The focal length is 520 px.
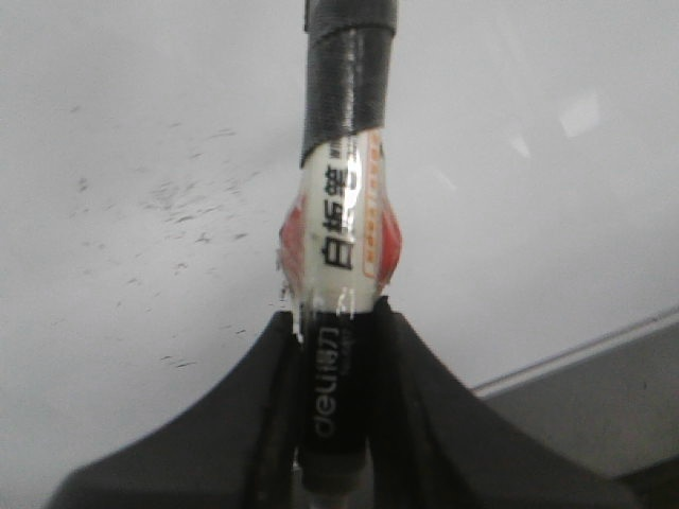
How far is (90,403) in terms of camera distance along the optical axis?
356mm

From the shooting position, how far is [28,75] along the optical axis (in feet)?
0.732

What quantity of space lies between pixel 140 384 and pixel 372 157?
0.301 meters

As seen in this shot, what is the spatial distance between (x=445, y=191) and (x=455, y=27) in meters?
0.089

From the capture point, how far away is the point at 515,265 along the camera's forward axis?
1.097 ft

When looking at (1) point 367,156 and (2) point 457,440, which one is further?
(1) point 367,156

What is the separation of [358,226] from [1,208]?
0.225 metres

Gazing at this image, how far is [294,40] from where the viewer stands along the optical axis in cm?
23.1

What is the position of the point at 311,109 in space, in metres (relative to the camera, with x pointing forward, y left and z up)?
(0.114, 0.006, 0.026)

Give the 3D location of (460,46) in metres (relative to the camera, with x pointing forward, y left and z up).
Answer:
(0.244, -0.056, 0.086)

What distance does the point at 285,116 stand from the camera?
0.251 metres

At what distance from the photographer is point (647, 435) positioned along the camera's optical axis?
96.4 centimetres

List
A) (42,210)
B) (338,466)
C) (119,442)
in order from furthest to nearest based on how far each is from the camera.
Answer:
1. (119,442)
2. (42,210)
3. (338,466)

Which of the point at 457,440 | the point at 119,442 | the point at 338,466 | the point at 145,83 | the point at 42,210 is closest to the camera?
the point at 457,440

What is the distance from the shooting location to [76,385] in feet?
1.125

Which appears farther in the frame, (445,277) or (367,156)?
(445,277)

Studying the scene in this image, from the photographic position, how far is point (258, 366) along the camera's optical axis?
9.4 cm

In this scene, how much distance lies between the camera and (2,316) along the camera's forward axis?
0.300m

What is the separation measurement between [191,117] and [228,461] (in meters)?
0.207

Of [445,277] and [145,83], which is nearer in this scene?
[145,83]

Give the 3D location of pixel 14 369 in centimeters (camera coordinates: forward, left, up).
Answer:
(32.7, 20.3, -8.6)

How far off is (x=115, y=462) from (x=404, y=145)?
0.230m

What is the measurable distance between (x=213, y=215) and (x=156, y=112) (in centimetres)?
6.2
